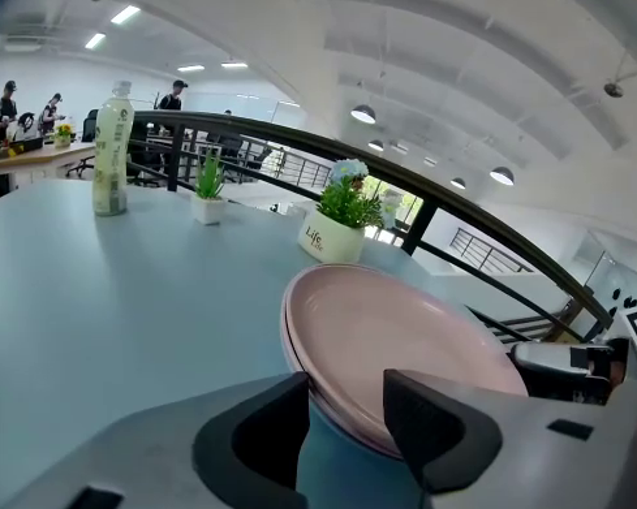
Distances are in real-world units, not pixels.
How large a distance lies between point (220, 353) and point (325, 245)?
23.5 cm

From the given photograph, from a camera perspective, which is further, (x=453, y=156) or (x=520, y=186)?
(x=453, y=156)

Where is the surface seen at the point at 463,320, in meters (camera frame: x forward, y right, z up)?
(0.173, 0.157, -0.071)

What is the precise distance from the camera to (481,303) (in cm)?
194.5

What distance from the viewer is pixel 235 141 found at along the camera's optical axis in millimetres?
3515

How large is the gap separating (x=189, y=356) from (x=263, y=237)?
0.846 feet

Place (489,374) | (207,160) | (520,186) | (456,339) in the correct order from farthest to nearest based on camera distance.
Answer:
(520,186)
(207,160)
(456,339)
(489,374)

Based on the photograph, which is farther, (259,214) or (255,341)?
(259,214)

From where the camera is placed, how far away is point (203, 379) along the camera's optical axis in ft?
0.391

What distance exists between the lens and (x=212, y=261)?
0.252 meters

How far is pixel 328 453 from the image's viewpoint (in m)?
0.094

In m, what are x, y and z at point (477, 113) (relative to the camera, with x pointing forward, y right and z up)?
(2.862, 3.134, 3.048)

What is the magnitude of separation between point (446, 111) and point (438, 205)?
4.709 meters

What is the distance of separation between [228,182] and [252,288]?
4116 millimetres

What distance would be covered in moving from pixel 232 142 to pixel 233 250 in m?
4.159

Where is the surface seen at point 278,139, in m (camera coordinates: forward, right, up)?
(0.789, -0.178, 0.487)

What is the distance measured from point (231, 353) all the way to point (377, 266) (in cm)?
35.0

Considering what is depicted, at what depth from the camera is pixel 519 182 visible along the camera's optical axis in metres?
3.343

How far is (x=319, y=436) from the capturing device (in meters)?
0.104

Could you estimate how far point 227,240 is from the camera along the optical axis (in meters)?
0.314

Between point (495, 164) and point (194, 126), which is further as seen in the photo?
point (495, 164)

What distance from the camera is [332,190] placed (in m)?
0.318

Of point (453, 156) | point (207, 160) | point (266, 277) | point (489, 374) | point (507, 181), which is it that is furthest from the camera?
point (453, 156)
